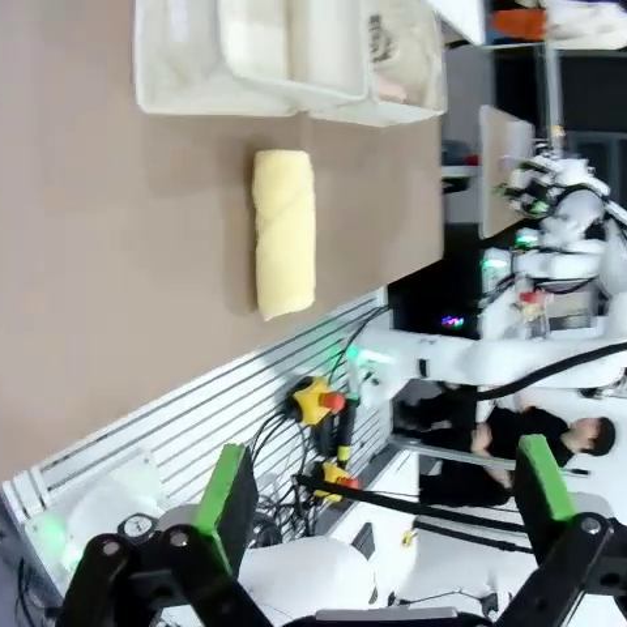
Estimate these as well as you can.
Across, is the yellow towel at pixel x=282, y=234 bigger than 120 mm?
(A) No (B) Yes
A
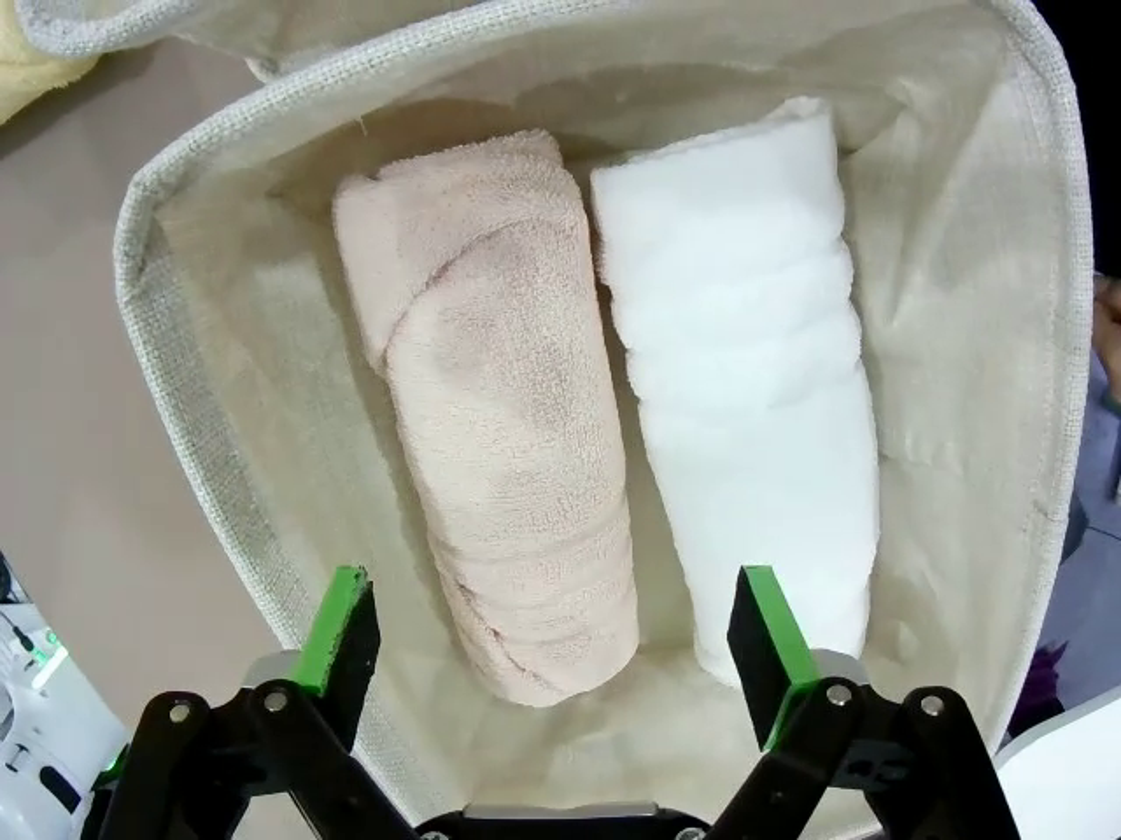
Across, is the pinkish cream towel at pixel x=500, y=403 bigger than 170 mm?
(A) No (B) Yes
A
